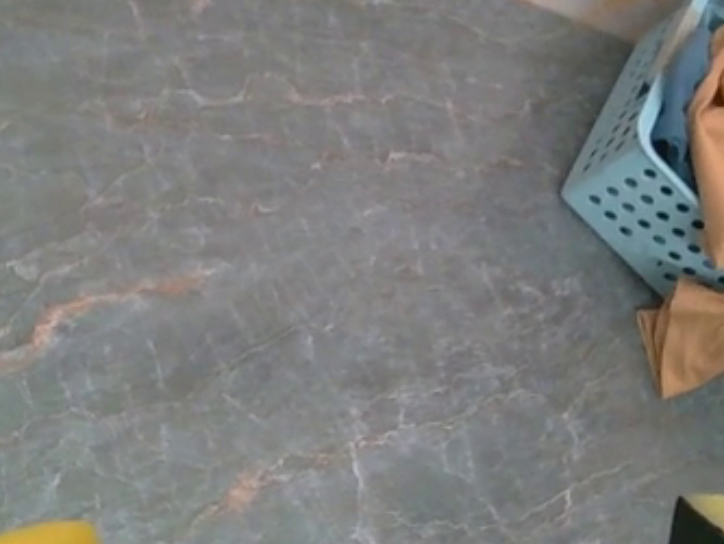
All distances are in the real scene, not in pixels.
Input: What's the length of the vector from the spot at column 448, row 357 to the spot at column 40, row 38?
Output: 10.5 inches
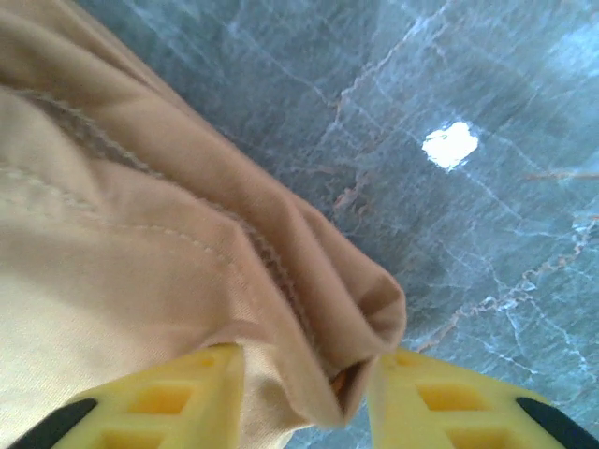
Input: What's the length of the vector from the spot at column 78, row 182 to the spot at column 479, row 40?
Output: 3.1 inches
